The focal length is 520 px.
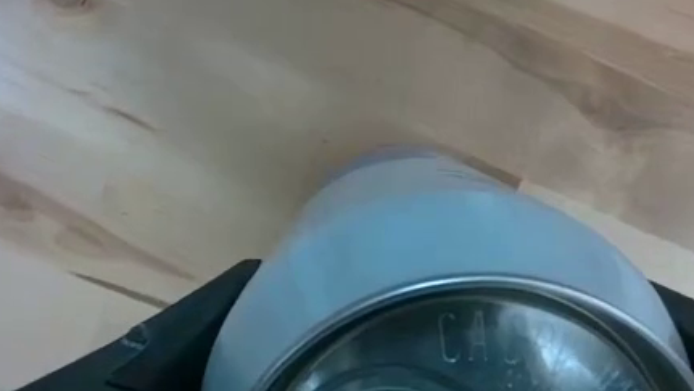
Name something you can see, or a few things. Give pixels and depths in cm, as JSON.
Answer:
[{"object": "silver-grey can", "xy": [458, 346], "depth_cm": 6.4}]

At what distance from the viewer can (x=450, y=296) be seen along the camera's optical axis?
0.064 m

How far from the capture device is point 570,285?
0.063 m

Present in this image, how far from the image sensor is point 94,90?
0.559 ft

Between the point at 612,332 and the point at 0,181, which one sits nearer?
the point at 612,332

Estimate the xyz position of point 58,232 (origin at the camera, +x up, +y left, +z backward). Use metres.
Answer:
(-0.012, 0.094, -0.178)

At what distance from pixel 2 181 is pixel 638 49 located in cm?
20.9

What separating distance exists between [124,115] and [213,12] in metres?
0.043

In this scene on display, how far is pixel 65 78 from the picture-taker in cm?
17.0

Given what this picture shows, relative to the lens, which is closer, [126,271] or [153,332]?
[153,332]

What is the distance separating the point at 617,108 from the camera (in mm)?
165

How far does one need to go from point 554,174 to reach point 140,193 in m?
0.135

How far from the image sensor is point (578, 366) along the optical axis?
64 mm

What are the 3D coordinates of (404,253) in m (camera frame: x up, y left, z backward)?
(-0.007, -0.007, -0.067)

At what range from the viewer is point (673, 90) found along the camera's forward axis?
163mm

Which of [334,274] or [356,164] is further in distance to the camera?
[356,164]

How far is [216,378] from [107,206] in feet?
0.403

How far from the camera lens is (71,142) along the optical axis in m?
0.173
